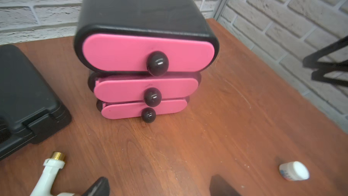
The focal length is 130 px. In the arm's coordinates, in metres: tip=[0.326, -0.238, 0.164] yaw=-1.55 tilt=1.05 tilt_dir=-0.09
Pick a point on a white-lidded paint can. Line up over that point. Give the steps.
White-lidded paint can: at (294, 174)
Going straight down, the gripper lands at: (143, 187)
Gap right in the picture ≈ 0.306 m
Gap up in the picture ≈ 0.023 m
Picture right, in the arm's axes = (cos(yaw), sin(yaw)) = (cos(-1.55), sin(-1.55)) = (0.021, -1.000)
Picture up, in the arm's axes = (-sin(yaw), cos(yaw)) = (1.000, 0.021)
Move = gap right · picture right + gap up · picture up = 0.306 · (0.021, -1.000) + 0.023 · (1.000, 0.021) = (0.029, -0.306) m
Goal = tip + move = (0.326, -0.238) + (0.029, -0.306) = (0.355, -0.544) m
Length of the move = √(0.029² + (-0.306)²) = 0.307 m
Lined up before moving (within 0.02 m)? 0.307 ≥ 0.02, so no
